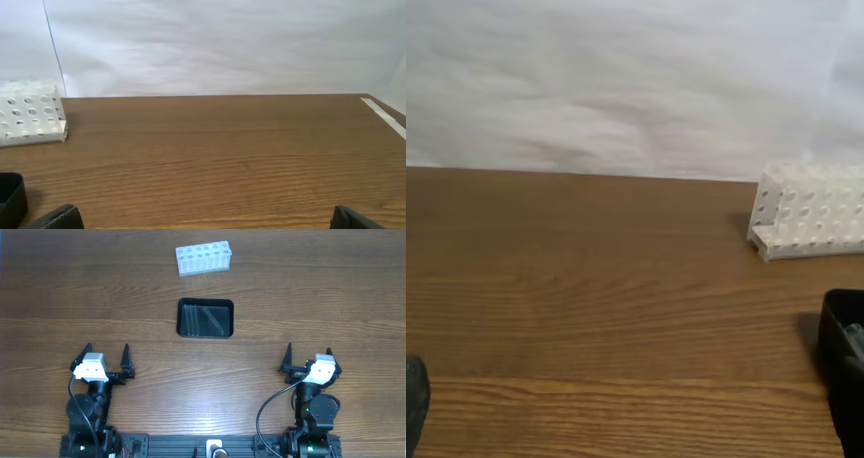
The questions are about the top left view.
Input: If you want to line up with the rack at 7,114, is it a left or a right move?
Output: Left
Input: How far past the fingertips, in the pointing direction, is the rack at 7,114?
Output: 26 cm
